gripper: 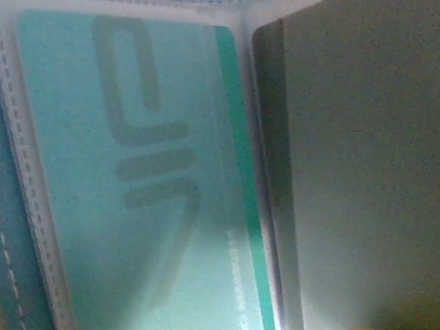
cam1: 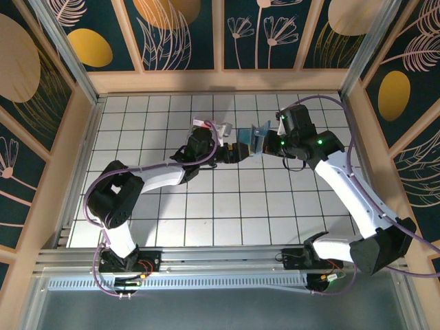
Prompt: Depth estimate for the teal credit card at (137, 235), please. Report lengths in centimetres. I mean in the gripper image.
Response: 7.3 cm.

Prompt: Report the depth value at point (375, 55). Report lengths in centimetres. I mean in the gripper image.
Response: Looks like 8.2 cm.

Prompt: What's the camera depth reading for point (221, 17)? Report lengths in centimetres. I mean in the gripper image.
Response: It's about 9.4 cm away.

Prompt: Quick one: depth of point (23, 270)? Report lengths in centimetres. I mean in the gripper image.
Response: 6.5 cm, roughly.

